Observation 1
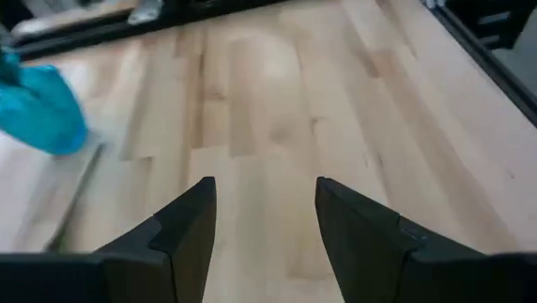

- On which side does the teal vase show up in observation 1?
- Left
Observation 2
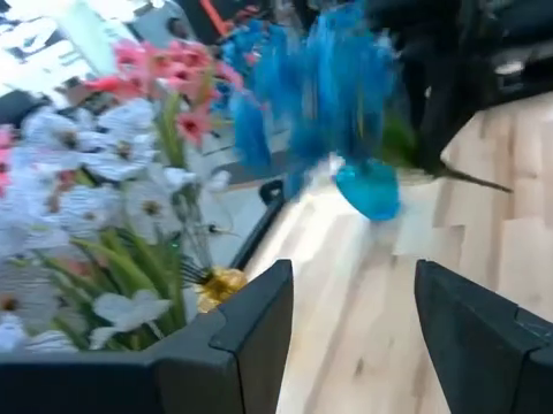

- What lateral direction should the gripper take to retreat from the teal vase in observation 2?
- Left
